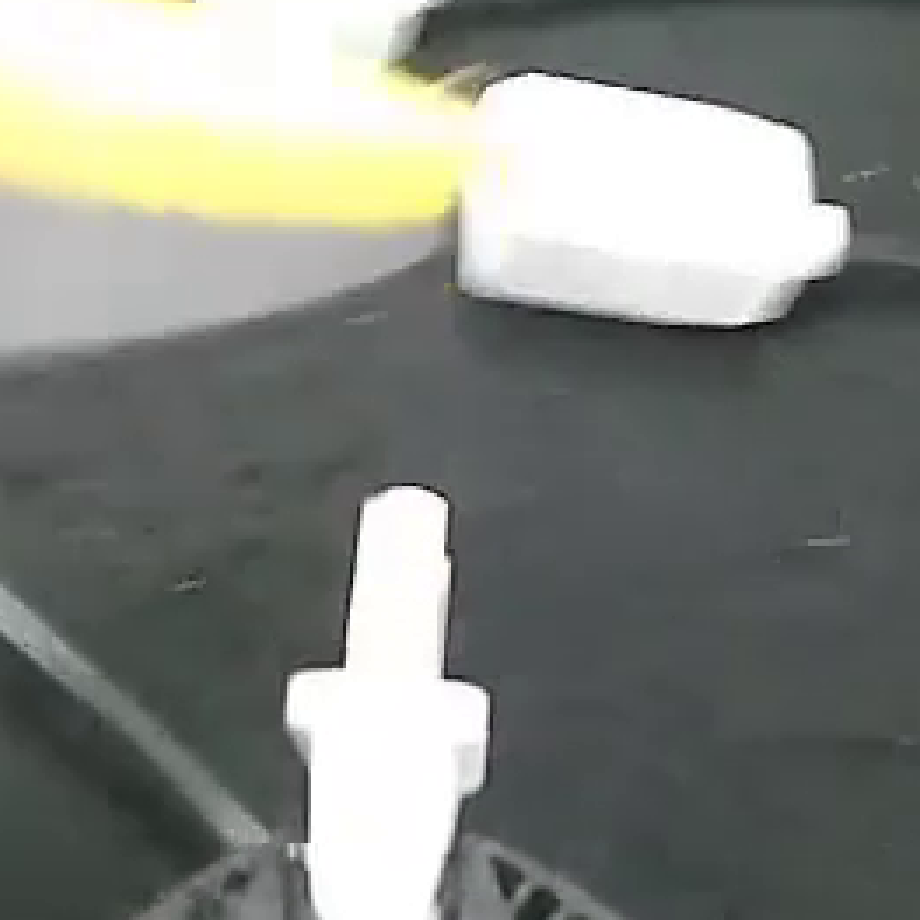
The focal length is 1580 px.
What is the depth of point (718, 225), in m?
0.24
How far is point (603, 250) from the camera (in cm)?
23.8
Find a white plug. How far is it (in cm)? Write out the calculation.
Pixel: (613, 201)
Edges: (641, 318), (673, 100)
Size in the image = √((673 - 641)² + (318 - 100)²) = 220 px
Actual size ≈ 3.2 cm
Distance from the camera = focal length · actual size / size in the image = 1580 · 3.2 / 220 = 23.0 cm
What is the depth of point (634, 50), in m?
0.27
